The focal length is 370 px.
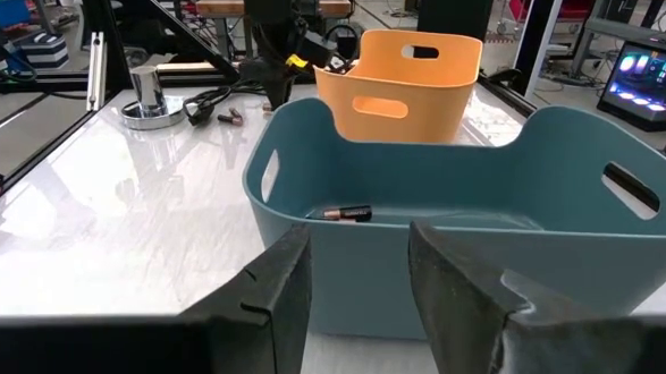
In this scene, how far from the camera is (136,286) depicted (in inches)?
11.91

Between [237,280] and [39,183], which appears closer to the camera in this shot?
[237,280]

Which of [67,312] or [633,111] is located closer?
[67,312]

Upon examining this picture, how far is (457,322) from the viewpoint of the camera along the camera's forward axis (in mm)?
74

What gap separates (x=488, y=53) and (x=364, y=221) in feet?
11.552

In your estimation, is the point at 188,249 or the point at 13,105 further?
the point at 13,105

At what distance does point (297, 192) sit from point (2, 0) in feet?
13.963

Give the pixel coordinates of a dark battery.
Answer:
(346,214)

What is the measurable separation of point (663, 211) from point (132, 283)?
39.0cm

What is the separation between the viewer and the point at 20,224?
0.363m

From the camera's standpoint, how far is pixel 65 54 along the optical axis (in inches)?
121.38

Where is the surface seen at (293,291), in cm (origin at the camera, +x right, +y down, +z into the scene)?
(-0.8, 2.2, 7.7)

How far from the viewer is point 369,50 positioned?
55.1cm

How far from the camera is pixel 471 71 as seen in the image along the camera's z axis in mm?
454

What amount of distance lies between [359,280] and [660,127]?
10.069 feet

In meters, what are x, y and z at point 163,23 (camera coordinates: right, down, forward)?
(-0.313, -0.303, 0.670)

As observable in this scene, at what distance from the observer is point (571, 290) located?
0.673ft

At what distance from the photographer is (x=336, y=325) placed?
0.247 m
